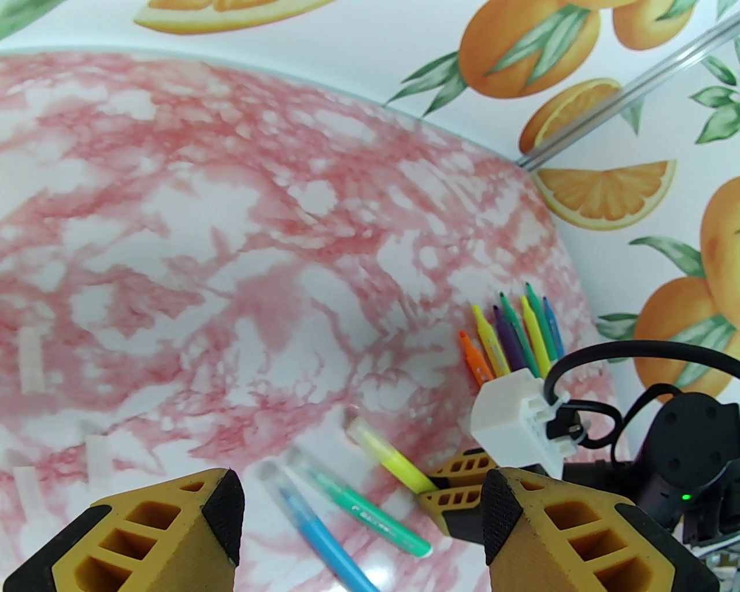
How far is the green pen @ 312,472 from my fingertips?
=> 16.2 centimeters
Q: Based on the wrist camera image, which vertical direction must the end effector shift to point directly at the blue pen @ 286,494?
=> Down
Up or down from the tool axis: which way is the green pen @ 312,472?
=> Down
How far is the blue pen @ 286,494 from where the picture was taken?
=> 21.6 centimeters
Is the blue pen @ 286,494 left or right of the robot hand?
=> Left
